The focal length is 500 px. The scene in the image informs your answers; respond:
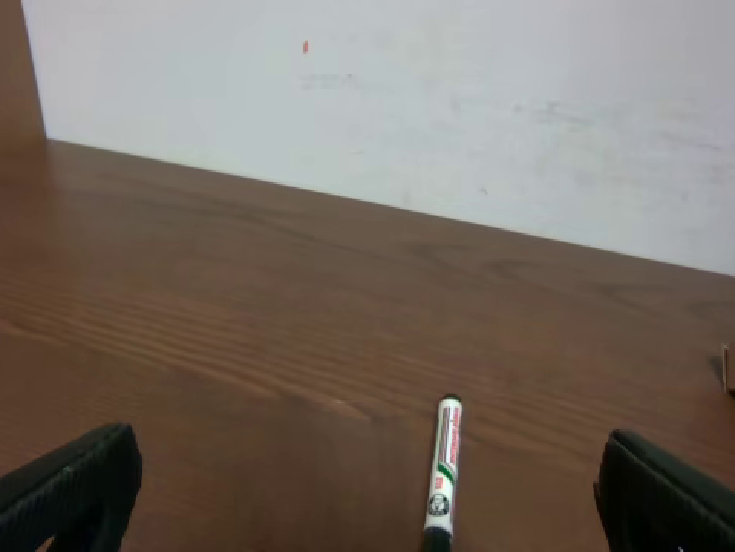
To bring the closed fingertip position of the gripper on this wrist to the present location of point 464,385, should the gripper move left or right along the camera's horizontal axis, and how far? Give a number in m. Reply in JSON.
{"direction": "right", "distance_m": 0.073}

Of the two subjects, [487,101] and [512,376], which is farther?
[487,101]

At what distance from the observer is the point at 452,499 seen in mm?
265

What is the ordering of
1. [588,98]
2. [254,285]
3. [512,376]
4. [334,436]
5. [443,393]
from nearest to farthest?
[334,436], [443,393], [512,376], [254,285], [588,98]

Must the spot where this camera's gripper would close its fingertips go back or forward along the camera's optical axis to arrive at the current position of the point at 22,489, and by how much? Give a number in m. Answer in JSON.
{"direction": "back", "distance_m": 0.029}

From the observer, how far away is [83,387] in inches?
12.73

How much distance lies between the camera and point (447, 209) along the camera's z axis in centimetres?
62.5

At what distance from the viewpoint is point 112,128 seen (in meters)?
0.696

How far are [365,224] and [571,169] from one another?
0.801 feet

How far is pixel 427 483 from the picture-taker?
0.289 m

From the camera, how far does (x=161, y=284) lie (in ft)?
1.439

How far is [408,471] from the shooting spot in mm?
295

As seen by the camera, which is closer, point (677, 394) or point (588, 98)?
point (677, 394)

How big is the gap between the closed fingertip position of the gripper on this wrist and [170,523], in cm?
20.7

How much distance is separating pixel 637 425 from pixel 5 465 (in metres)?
0.400

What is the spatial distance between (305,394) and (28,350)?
0.653ft

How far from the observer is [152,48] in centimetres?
62.5

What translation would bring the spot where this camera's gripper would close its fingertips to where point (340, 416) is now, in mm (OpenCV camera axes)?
(-17, 58, 232)

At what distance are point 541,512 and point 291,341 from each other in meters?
0.209

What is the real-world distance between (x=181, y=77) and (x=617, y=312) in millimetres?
582

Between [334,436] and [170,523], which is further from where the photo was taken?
[334,436]

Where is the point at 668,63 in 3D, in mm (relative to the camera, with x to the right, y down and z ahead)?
(301, -212, 493)

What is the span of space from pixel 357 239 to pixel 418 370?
217 millimetres

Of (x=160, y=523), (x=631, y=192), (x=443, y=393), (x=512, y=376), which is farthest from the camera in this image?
(x=631, y=192)

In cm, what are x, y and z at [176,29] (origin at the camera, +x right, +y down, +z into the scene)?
(-23.4, -30.1, 60.6)

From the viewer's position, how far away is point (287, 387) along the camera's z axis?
34.5 centimetres

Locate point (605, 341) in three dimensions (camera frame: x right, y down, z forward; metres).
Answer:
(0.211, 0.058, 0.439)
